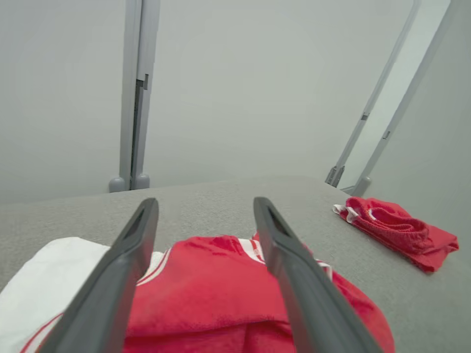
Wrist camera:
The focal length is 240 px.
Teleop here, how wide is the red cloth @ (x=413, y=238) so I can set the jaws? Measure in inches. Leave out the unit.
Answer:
2.3
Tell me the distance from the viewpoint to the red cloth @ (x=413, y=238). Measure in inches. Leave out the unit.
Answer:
12.8
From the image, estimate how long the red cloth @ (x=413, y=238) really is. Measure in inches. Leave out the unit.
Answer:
6.9
